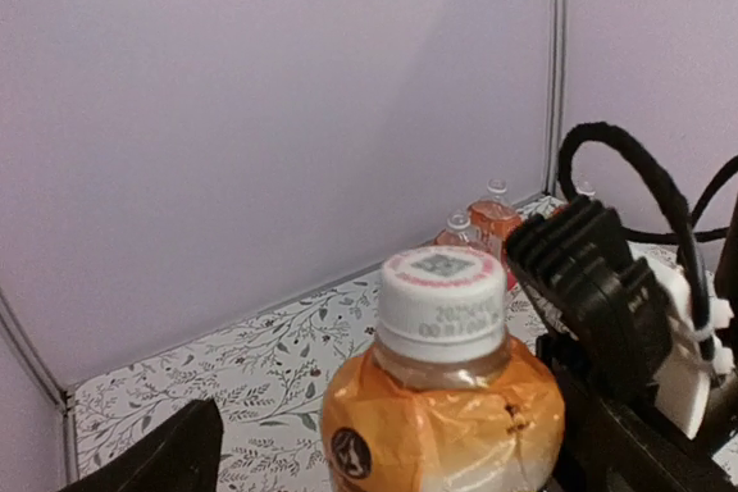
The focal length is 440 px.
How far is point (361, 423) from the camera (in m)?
0.093
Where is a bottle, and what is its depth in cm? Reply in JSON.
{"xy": [443, 422], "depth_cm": 8.8}
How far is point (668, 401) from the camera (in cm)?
12.3
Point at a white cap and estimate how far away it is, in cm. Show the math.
Pixel: (443, 291)
Opposite edges: (379, 304), (502, 304)
Apparent span = 502 − 379 = 123 px
Actual span ≈ 2.7 cm
Distance = focal length × actual span / apparent span = 440 × 2.7 / 123 = 9.7 cm
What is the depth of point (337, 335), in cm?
67.3
